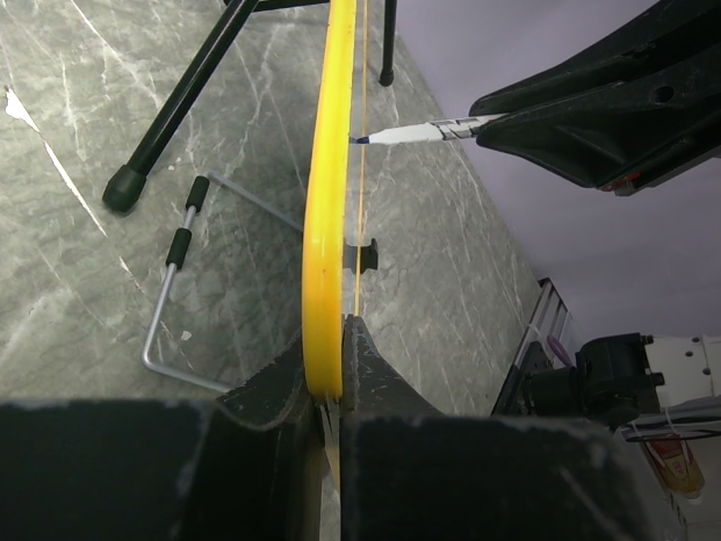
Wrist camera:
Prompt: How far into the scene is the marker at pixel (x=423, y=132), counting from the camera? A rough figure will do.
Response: 23 cm

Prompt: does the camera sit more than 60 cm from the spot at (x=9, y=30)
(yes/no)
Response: no

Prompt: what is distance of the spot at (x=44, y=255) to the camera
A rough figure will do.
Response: 24 cm

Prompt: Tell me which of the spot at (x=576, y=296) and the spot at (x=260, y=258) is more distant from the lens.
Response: the spot at (x=576, y=296)

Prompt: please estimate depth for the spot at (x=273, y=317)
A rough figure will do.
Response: 34 cm

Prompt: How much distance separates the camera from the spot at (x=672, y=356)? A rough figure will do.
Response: 46 cm

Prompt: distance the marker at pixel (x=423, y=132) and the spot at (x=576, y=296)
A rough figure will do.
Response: 67 cm

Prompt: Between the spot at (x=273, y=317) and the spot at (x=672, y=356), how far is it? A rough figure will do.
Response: 40 cm

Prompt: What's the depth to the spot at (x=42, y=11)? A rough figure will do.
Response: 29 cm

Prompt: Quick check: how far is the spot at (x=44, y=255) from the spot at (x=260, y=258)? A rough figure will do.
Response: 14 cm

